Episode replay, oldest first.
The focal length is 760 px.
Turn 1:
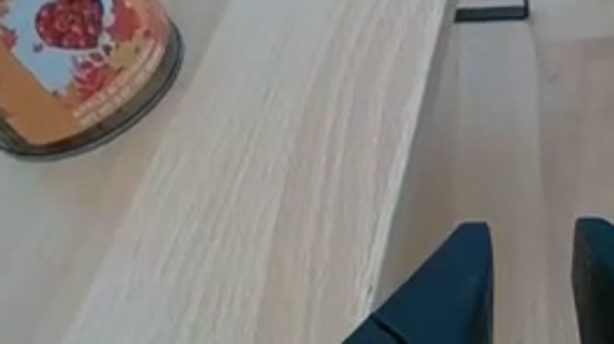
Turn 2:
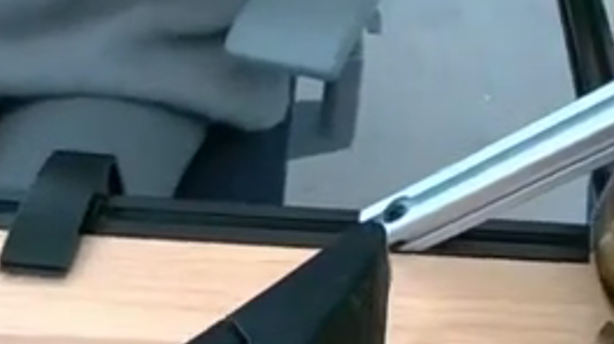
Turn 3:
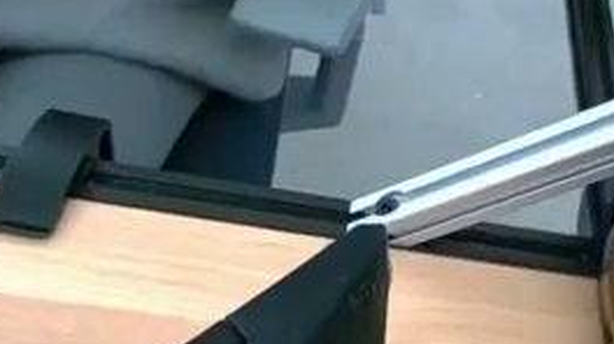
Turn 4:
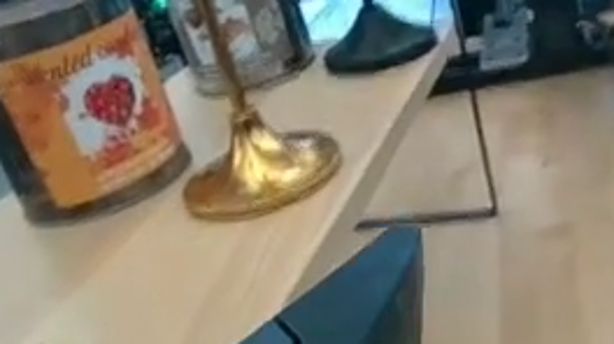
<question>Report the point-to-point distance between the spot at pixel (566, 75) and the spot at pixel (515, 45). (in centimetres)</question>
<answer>approx 7.6 cm</answer>
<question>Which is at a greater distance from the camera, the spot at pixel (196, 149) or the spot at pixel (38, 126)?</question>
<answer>That would be the spot at pixel (196, 149).</answer>
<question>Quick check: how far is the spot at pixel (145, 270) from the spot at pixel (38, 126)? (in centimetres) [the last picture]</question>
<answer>Straight line: 8.4 cm.</answer>
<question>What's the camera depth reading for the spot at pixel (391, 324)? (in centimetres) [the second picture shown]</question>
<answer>Approximately 30.9 cm.</answer>
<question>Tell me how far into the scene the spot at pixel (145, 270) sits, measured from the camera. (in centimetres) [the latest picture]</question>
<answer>28.9 cm from the camera.</answer>
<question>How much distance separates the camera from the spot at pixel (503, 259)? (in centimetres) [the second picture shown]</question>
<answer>Maybe 32.8 cm.</answer>
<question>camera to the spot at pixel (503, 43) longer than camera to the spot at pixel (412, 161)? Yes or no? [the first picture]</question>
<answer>yes</answer>
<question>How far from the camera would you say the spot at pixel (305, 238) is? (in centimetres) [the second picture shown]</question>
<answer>About 33.6 cm from the camera.</answer>
